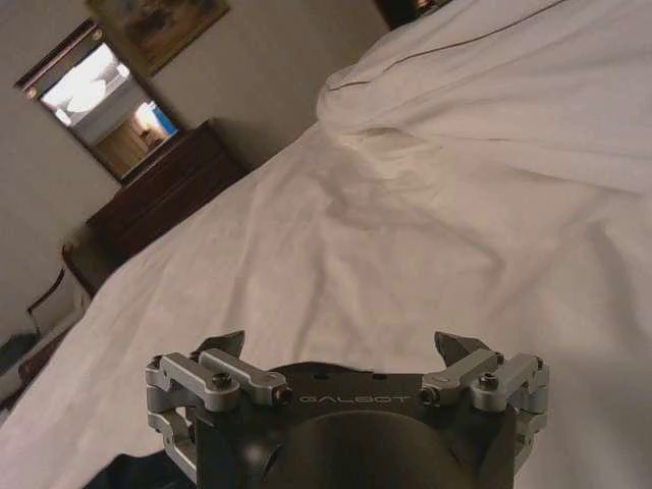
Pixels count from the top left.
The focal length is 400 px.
Query: In this image, is pixel [576, 438] over 0.3 m away from the camera?
Result: No
Query: Is it more than 2.2 m from the camera to pixel [19, 294]?
Result: Yes
Query: What depth would a depth sensor at the camera report for pixel [240, 148]?
Result: 3.24 m from the camera.
Query: How far is pixel [240, 148] to pixel [576, 438]?
Result: 3.28 m or so.
Query: How much further from the lens than pixel [412, 302] is pixel [203, 201]?
Result: Looks like 2.51 m.
Query: checking depth order, pixel [242, 131] or pixel [137, 318] nearer the camera?
Result: It looks like pixel [137, 318] is nearer.
Query: Work out how far pixel [203, 201] is from pixel [137, 318].
Result: Looks like 2.15 m.
Query: Estimate the real-world distance between pixel [19, 294] and pixel [242, 131].
Result: 2.33 m
